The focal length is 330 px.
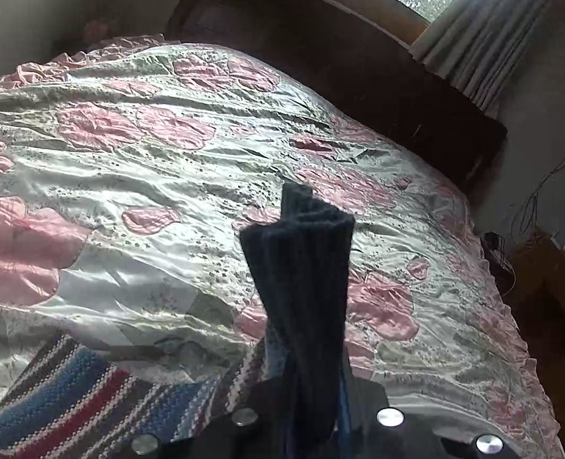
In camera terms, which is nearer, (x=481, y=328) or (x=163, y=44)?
(x=481, y=328)

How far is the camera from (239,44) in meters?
1.324

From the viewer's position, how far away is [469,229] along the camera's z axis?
1.200 metres

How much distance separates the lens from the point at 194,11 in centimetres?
125.7

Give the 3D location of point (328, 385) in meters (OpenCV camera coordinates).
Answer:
(0.014, 0.049, 0.093)

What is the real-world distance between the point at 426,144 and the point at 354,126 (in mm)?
454

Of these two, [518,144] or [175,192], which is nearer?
[175,192]

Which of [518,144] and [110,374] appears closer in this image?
[110,374]

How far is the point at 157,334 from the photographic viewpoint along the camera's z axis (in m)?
0.336

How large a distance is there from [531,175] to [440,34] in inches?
41.67

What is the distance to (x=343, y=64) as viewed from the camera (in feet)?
4.442

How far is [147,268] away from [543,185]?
7.226 ft

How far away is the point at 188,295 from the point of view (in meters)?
0.409

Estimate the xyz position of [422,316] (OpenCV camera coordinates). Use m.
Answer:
(0.289, 0.176, 0.608)

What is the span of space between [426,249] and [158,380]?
2.568 ft

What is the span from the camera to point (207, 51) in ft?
3.480

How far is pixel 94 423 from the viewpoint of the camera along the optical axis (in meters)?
0.230

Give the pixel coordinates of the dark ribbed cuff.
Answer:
(309,300)
